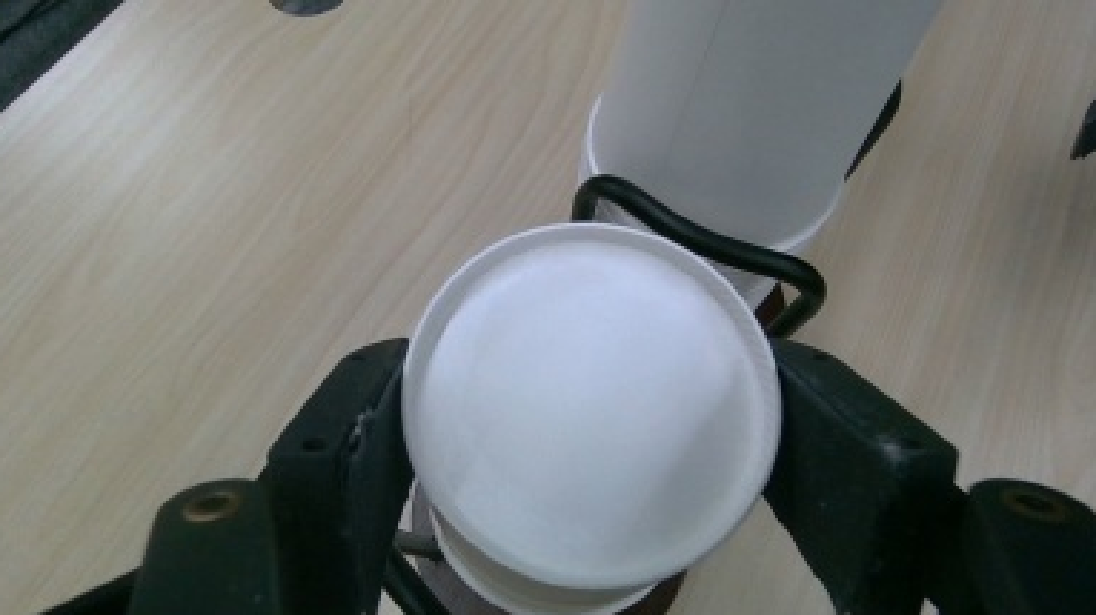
> How far is the white paper cup seen at 593,393 from me, looking through this camera?
8.5 centimeters
> How much jaw opening does the white paper cup seen at 593,393 require?
4.9 centimeters
